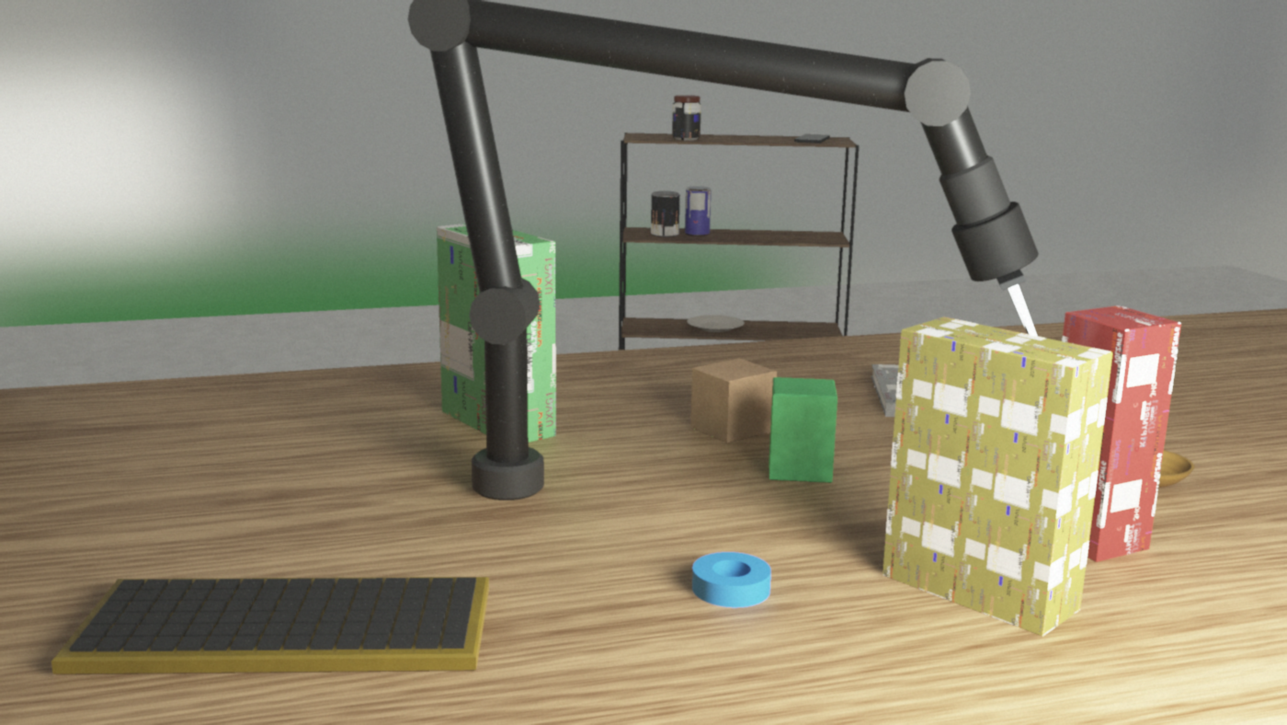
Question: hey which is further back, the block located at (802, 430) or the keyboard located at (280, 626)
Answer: block

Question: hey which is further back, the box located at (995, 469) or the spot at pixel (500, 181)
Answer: spot at pixel (500, 181)

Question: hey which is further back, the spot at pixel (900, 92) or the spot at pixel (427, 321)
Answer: spot at pixel (427, 321)

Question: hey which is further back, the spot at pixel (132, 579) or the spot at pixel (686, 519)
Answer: spot at pixel (686, 519)

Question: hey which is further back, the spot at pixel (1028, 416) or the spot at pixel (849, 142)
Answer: spot at pixel (849, 142)

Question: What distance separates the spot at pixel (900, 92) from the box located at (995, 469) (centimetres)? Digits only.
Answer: 33.3

